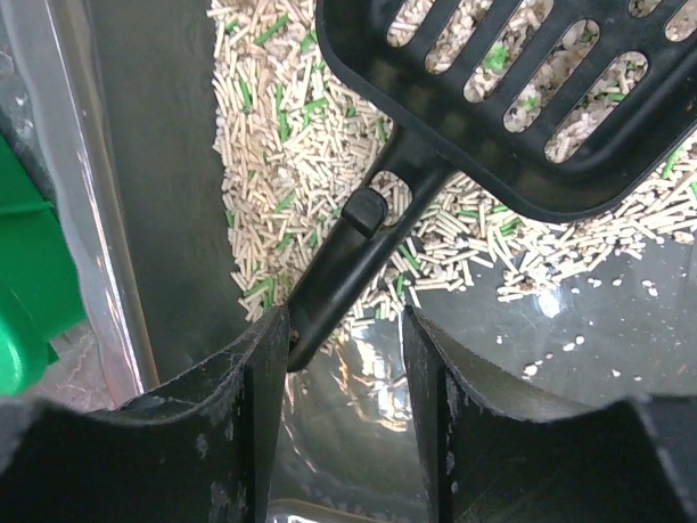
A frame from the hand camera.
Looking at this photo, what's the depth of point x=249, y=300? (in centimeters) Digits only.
18.5

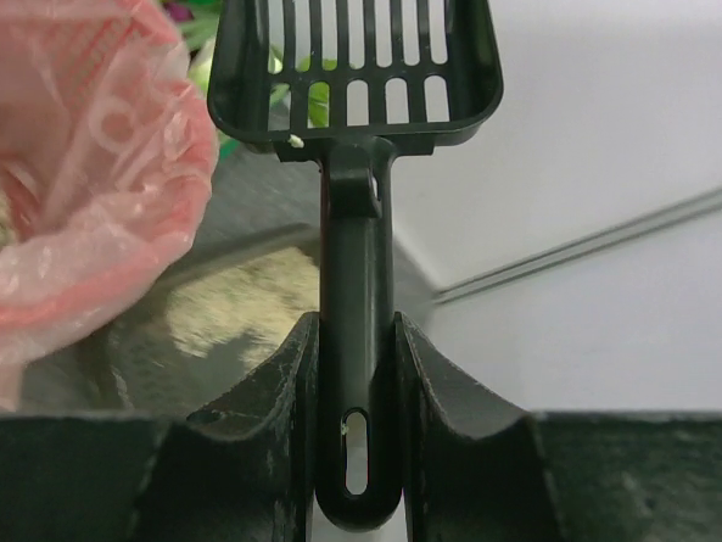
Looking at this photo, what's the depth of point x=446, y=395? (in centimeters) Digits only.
8.6

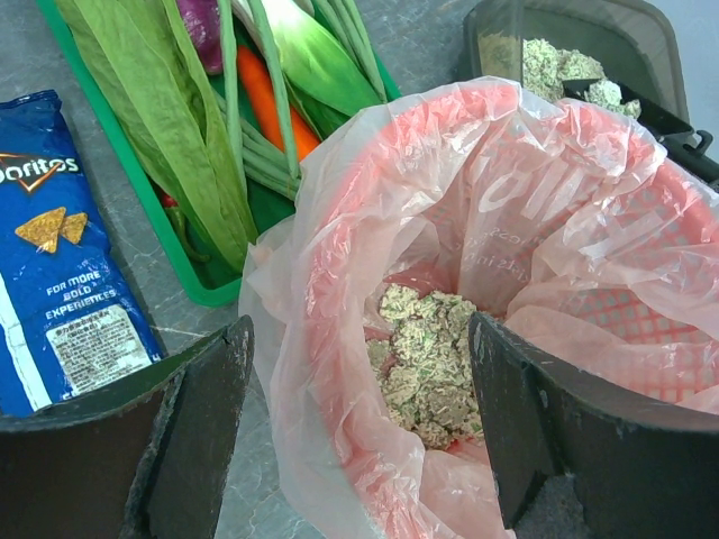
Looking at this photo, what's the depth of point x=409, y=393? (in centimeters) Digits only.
37.6

